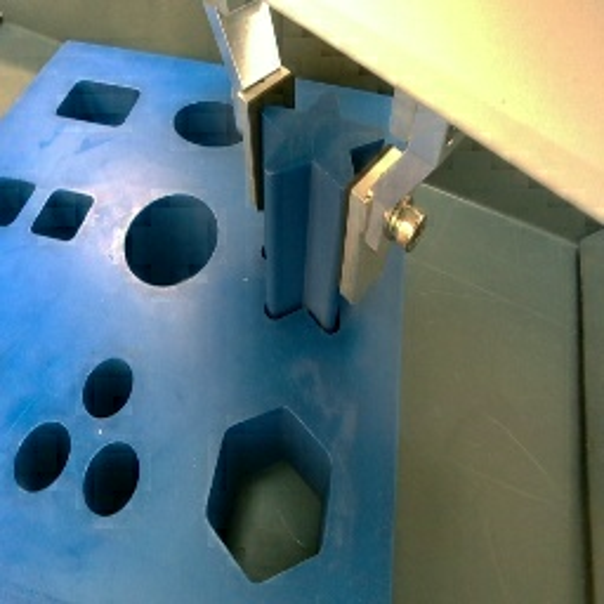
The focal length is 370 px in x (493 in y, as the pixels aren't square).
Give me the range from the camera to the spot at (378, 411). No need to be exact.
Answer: 14 centimeters
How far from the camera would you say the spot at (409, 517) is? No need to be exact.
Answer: 17 centimeters
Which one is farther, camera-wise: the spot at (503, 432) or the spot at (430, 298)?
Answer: the spot at (430, 298)
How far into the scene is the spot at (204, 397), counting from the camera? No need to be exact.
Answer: 14 centimeters
